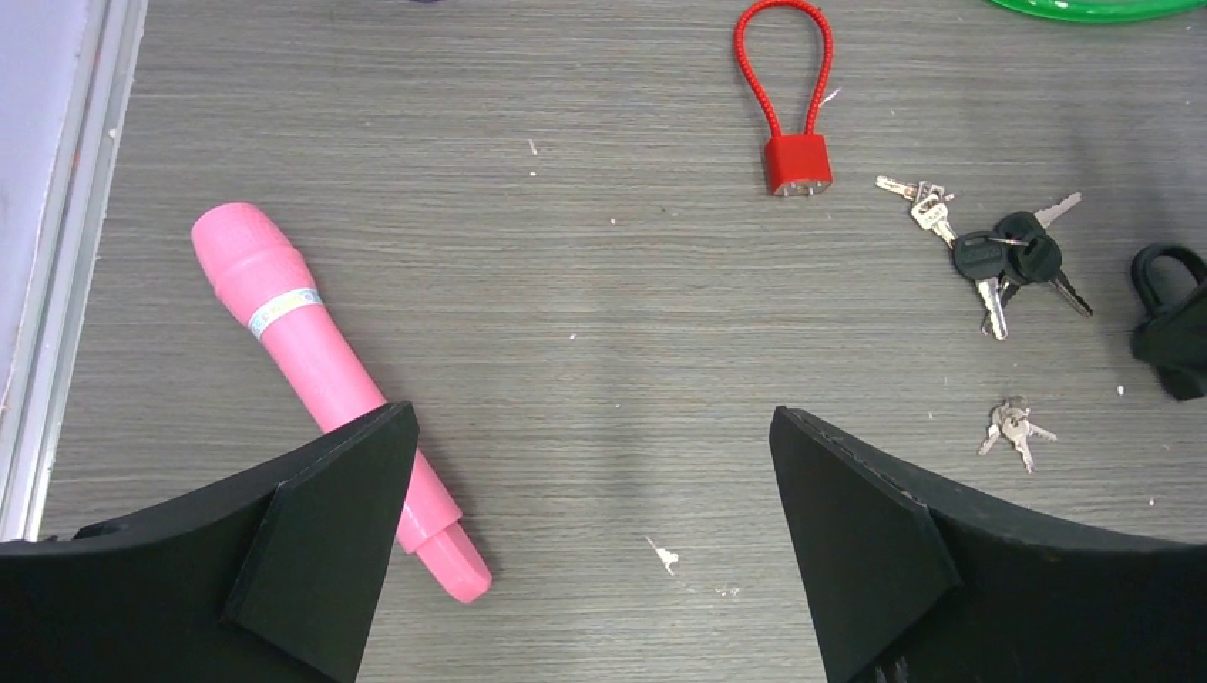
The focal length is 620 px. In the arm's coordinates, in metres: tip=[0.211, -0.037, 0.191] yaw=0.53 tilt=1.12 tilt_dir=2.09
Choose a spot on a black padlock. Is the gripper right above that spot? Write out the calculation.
Black padlock: at (1170, 333)
Going straight down, the gripper lands at: (585, 462)
Offset right in the image ≈ 0.311 m
Offset up in the image ≈ 0.066 m
Image right, in the arm's axes = (cos(yaw), sin(yaw)) = (cos(0.53), sin(0.53)) = (0.863, 0.506)
Image up, in the arm's axes = (-sin(yaw), cos(yaw)) = (-0.506, 0.863)
Move = offset right × image right + offset up × image up = 0.311 × (0.863, 0.506) + 0.066 × (-0.506, 0.863) = (0.235, 0.214) m
Target = tip + move = (0.211, -0.037) + (0.235, 0.214) = (0.446, 0.177) m
Length of the move = √(0.235² + 0.214²) = 0.318 m
Lined up (within 0.02 m)? 0.318 ≥ 0.02, so no
